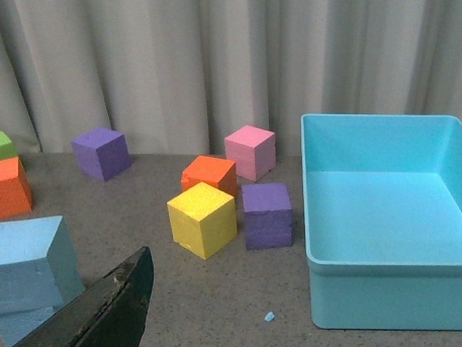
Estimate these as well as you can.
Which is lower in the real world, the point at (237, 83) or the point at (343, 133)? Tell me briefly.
The one that's lower is the point at (343, 133).
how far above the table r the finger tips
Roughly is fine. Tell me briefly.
The fingertips are 27 cm off the table.
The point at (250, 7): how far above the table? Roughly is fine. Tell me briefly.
Relative to the table, the height of the point at (250, 7) is 25 cm.
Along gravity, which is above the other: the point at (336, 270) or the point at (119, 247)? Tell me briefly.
Of the point at (336, 270) and the point at (119, 247), the point at (336, 270) is higher.
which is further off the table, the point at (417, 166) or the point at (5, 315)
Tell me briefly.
Of the point at (417, 166) and the point at (5, 315), the point at (5, 315) is higher.
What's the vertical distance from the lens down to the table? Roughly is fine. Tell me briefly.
The lens's height over the table is 34 cm.
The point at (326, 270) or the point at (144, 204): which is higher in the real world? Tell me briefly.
The one that's higher is the point at (326, 270).
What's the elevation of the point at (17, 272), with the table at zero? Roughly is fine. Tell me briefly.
The point at (17, 272) is 10 cm above the table.
